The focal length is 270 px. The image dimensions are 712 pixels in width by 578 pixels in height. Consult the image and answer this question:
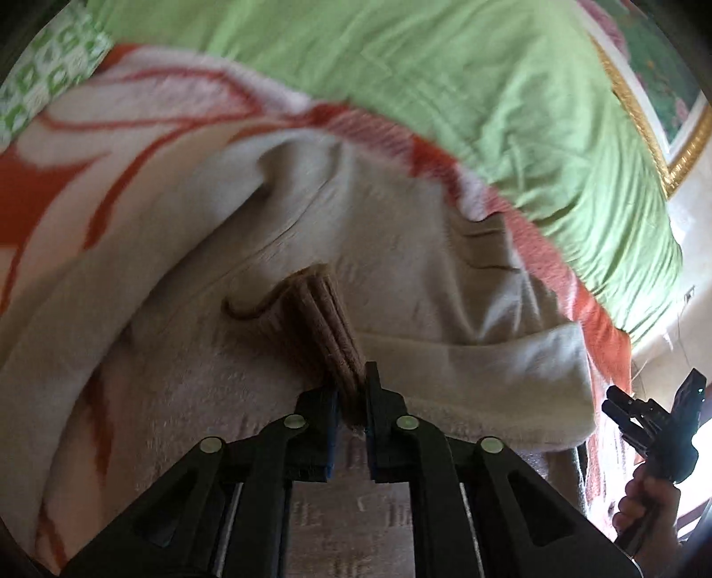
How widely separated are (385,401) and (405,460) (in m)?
0.03

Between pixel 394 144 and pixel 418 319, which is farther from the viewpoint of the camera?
pixel 394 144

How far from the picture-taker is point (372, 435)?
0.08 meters

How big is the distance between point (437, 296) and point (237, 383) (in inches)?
5.91

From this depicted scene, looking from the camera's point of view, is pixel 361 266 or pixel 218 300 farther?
pixel 361 266

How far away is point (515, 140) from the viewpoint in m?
0.20

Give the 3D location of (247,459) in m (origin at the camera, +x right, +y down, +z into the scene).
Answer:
(-0.030, 0.047, 0.065)

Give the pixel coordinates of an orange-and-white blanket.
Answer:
[67,178]

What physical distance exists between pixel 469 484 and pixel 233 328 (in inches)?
5.02

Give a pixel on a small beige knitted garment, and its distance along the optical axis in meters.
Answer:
(401, 267), 0.195 meters

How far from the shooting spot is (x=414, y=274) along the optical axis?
19.8 cm

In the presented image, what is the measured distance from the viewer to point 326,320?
10.7cm

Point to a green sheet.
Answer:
(401, 80)

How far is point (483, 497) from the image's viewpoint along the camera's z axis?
5.2 centimetres

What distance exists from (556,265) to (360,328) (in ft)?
0.93

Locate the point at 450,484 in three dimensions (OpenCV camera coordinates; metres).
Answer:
(0.023, 0.045, 0.051)

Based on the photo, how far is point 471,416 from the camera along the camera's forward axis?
0.576ft

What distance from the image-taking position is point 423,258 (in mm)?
207

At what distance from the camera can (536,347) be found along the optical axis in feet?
0.73

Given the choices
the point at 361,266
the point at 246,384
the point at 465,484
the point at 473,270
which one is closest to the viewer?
the point at 465,484
